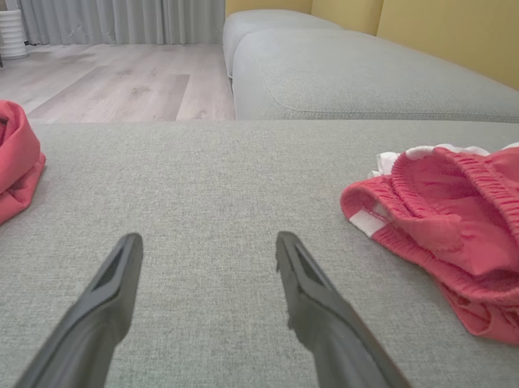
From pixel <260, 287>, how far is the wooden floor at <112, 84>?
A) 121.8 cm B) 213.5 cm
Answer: B
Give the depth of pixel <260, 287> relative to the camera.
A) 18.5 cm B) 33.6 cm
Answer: A
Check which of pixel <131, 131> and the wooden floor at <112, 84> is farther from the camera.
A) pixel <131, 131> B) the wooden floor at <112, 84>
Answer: B
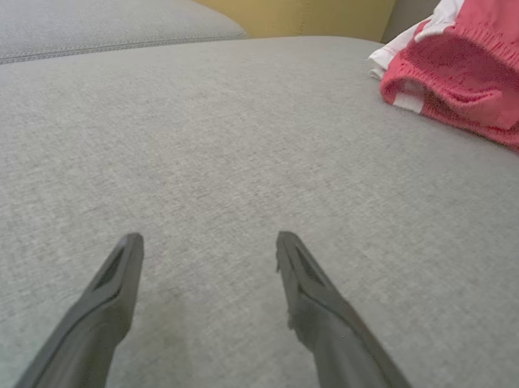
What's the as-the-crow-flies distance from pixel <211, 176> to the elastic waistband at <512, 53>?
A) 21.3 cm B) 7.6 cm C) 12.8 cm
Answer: A
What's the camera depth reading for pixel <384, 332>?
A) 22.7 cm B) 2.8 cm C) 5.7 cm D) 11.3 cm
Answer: D
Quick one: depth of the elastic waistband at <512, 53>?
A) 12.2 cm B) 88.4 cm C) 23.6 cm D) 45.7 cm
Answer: C
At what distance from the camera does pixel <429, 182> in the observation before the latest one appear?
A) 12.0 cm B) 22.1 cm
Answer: B
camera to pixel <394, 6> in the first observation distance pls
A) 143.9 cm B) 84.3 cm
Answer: A
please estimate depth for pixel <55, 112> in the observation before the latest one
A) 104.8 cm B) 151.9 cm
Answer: B
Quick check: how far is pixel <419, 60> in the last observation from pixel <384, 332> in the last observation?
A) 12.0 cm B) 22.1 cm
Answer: B
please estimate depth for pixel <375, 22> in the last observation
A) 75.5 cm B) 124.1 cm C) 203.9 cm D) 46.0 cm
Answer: A
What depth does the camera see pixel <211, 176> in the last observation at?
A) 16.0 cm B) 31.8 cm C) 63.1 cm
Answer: A
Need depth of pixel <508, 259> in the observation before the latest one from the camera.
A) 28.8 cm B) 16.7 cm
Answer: B
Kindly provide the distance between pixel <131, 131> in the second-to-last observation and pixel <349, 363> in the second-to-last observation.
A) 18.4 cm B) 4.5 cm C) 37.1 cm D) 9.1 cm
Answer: C
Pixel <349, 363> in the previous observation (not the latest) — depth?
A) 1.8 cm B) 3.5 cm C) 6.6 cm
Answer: C
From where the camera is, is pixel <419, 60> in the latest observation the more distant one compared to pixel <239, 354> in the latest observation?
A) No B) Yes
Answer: B
